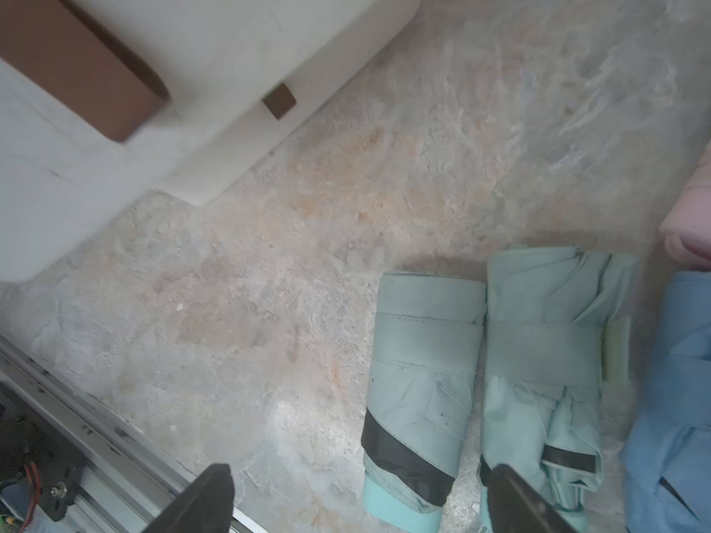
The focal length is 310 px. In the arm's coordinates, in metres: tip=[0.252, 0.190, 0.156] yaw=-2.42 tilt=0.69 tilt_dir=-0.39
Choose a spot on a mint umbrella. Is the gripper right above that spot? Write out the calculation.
Mint umbrella: at (424, 369)
Where the gripper would land: (421, 405)
Error right in the picture: about 0.003 m
Error up in the picture: about 0.021 m
Picture right, in the arm's axes = (cos(yaw), sin(yaw)) = (cos(-2.42), sin(-2.42)) = (-0.751, -0.661)
Picture up, in the arm's axes = (-sin(yaw), cos(yaw)) = (0.661, -0.751)
Move = error right * picture right + error up * picture up = 0.003 * (-0.751, -0.661) + 0.021 * (0.661, -0.751) = (0.012, -0.018) m
New position = tip + move = (0.252, 0.190) + (0.012, -0.018) = (0.264, 0.172) m
Length of the move = sqrt(0.012^2 + (-0.018)^2) = 0.022 m
Lined up (within 0.02 m)? 0.022 >= 0.02, so no
